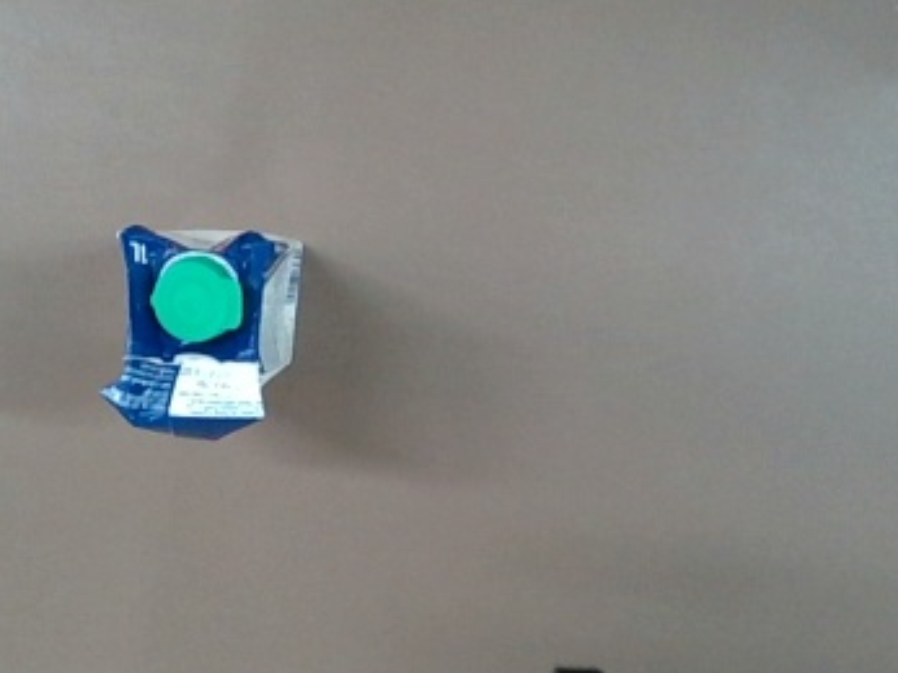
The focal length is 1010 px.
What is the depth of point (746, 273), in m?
0.57
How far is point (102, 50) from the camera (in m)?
0.56
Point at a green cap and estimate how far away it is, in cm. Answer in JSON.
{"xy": [197, 298], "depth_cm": 37.7}
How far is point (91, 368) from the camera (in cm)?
57.7
